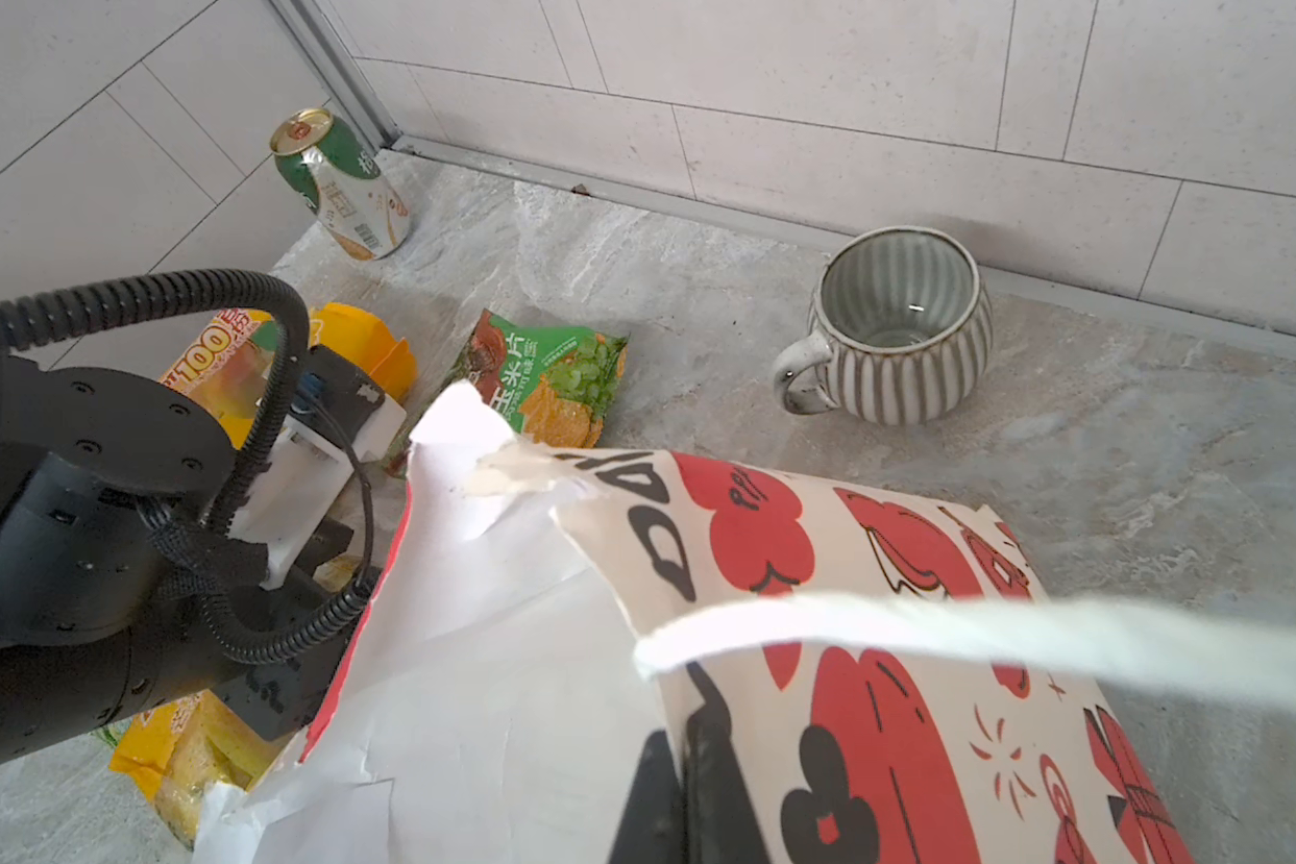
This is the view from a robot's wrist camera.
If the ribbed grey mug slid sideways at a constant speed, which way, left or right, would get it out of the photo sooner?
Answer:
right
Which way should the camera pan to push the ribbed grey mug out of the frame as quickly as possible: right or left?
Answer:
left
